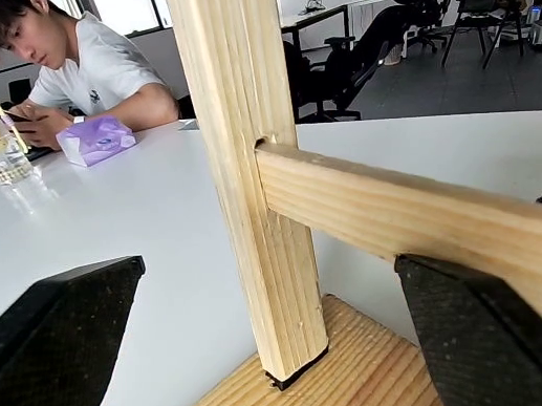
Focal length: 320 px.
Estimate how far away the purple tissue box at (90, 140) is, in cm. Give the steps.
Physical span ≈ 12.8 cm
Edge pixels: (65, 153), (124, 125)
Apparent span = √((124 − 65)² + (153 − 125)²) = 65 px
Distance from the camera = focal length × physical span / apparent span = 320 × 12.8 / 65 = 63.0 cm
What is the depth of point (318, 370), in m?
0.177
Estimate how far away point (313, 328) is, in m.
0.173
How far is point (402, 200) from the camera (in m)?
0.089
